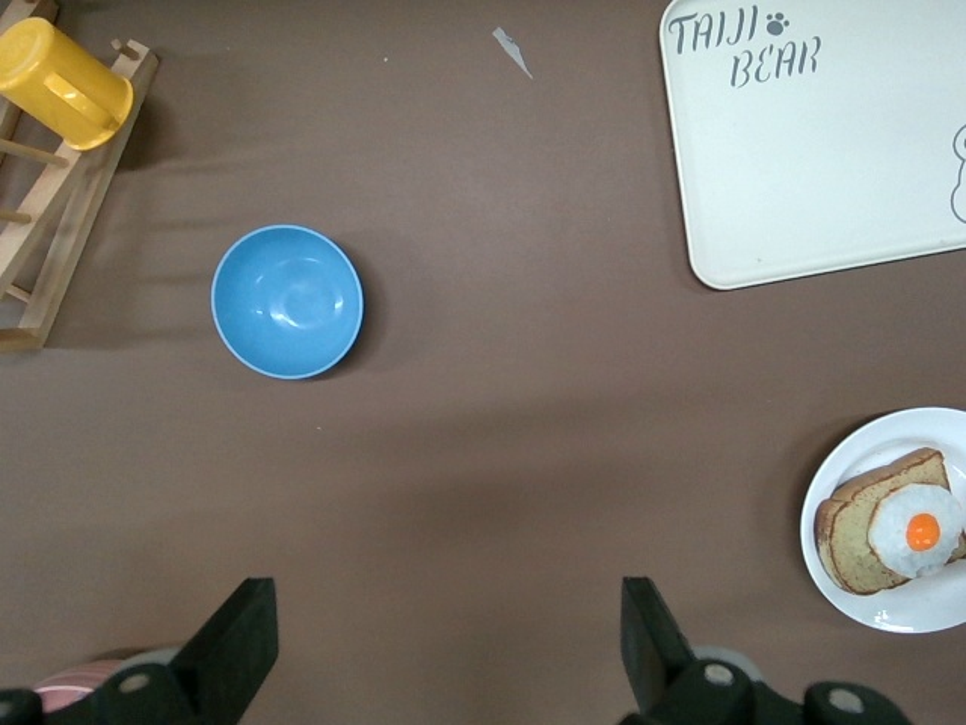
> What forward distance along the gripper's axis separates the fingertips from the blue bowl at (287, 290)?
Approx. 395 millimeters
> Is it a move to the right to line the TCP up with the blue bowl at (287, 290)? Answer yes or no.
No
